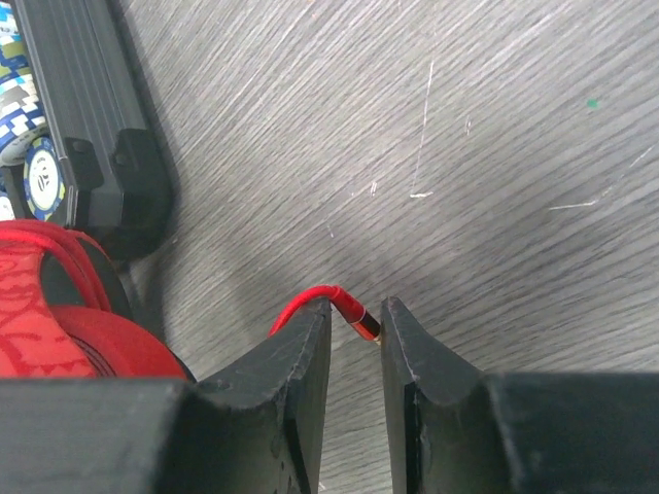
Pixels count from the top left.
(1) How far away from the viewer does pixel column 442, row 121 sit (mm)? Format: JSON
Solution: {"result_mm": 142}
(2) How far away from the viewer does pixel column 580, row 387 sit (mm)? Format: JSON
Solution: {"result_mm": 33}
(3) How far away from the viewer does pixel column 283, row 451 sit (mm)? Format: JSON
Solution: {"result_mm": 62}
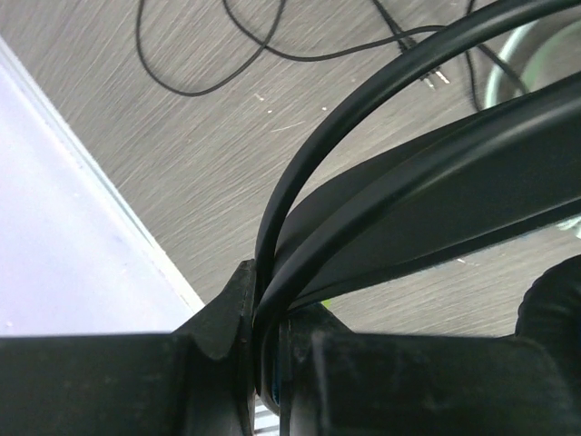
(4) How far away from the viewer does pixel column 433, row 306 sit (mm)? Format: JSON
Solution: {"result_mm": 415}
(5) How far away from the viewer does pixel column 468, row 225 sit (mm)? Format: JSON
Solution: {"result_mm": 79}
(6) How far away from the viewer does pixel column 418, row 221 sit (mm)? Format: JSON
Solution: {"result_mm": 82}
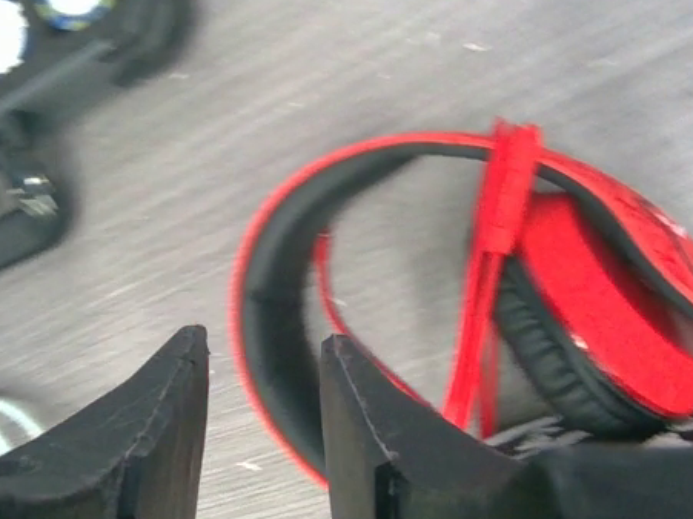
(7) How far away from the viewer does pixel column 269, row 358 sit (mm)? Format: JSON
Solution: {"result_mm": 289}
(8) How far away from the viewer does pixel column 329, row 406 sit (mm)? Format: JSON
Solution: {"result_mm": 138}
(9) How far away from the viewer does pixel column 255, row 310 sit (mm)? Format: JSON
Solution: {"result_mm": 286}
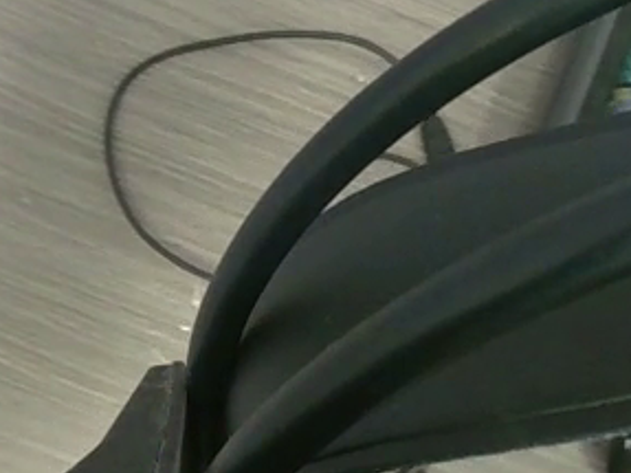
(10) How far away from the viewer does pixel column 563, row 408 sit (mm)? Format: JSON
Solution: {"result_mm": 87}
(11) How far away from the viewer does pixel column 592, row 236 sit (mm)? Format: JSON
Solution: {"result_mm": 75}
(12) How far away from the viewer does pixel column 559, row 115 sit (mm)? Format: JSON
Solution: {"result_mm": 492}
